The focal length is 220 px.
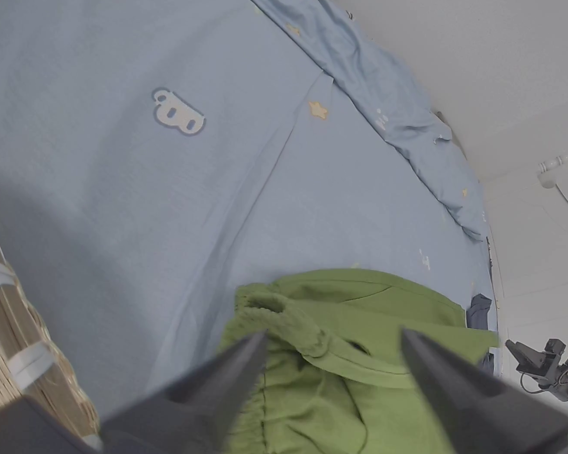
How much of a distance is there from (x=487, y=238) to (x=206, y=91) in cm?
117.6

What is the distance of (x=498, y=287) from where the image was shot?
0.68m

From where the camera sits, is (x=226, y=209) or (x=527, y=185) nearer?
(x=226, y=209)

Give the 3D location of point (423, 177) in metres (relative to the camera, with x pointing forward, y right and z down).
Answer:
(0.451, 0.322, -0.117)

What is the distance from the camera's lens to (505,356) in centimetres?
52.7

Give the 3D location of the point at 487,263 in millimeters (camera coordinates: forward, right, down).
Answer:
(689, 837, 165)

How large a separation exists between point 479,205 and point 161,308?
863 mm

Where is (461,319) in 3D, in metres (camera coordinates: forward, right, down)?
(0.356, 0.358, 0.203)

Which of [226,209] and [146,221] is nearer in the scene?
[146,221]

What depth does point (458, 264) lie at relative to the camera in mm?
459

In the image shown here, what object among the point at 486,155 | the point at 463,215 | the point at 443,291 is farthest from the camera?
the point at 486,155

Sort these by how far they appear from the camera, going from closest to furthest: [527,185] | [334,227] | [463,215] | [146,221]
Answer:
[146,221], [334,227], [463,215], [527,185]

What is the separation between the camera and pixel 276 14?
0.30 metres

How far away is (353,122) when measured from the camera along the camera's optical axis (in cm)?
33.8

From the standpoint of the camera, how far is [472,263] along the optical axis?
21.70 inches

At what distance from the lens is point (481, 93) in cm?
89.3

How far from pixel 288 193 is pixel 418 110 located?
471 mm

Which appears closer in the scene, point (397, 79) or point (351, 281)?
point (351, 281)

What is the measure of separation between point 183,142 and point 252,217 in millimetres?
81

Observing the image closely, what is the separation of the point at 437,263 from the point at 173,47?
52.7 cm

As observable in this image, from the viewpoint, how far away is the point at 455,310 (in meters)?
0.34

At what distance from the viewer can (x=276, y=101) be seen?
0.24 metres

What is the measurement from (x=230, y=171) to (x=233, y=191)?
0.02 m
